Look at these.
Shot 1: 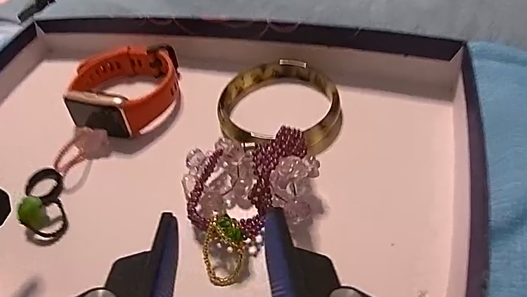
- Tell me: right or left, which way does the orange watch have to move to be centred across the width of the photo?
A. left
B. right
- B
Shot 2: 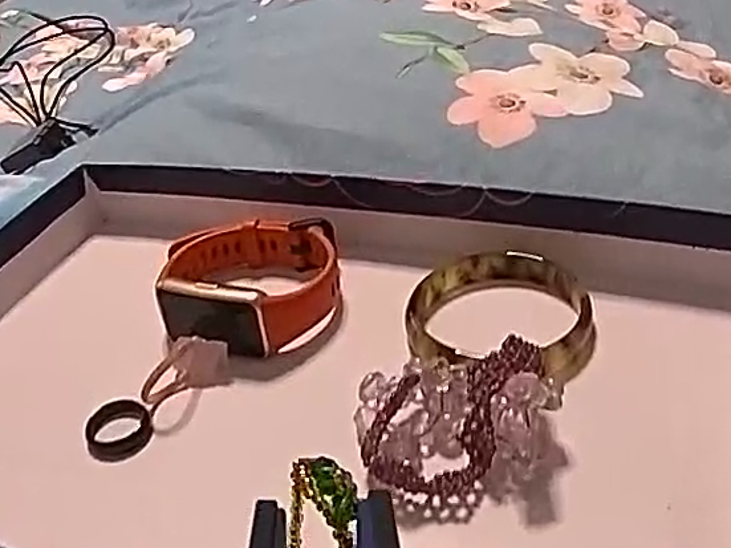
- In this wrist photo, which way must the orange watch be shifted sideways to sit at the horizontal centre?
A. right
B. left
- A
